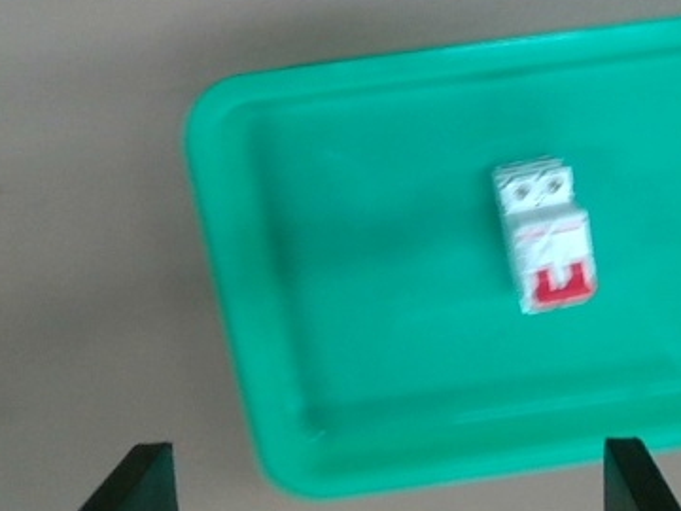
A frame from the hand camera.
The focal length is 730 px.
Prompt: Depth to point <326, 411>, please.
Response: 48cm

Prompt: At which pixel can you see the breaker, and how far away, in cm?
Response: <543, 239>, 36cm

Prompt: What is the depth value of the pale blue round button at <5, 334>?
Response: Not found

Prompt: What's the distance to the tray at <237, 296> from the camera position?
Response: 42cm

